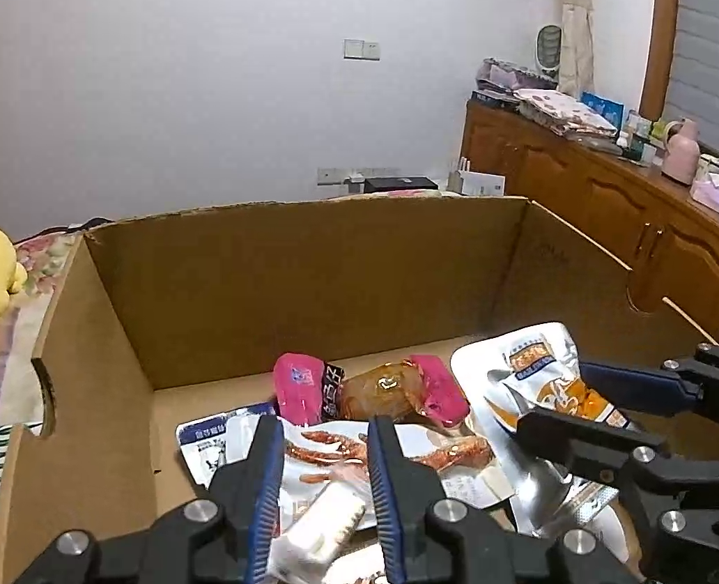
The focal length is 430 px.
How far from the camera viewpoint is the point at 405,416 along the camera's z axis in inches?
10.01

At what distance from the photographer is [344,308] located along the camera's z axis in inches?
11.27

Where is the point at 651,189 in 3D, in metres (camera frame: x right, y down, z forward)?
(0.968, -0.350, 1.150)

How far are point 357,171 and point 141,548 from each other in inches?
80.88

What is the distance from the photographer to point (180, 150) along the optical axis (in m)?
1.625

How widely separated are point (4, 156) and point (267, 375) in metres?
1.825

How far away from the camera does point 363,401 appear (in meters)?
0.246

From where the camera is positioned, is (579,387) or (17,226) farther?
(17,226)

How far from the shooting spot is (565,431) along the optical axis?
0.124m

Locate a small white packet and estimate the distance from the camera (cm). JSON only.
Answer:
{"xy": [325, 523], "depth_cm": 16.7}

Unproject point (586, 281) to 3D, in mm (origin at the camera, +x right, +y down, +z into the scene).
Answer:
(152, -9, 258)

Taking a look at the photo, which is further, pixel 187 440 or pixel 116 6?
pixel 116 6

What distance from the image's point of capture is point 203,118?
158.9 centimetres

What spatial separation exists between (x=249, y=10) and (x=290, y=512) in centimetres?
177.6

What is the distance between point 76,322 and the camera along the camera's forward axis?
0.160 metres

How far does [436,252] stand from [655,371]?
0.174 metres

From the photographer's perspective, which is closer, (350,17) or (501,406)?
(501,406)

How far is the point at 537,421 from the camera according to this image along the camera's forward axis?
133mm
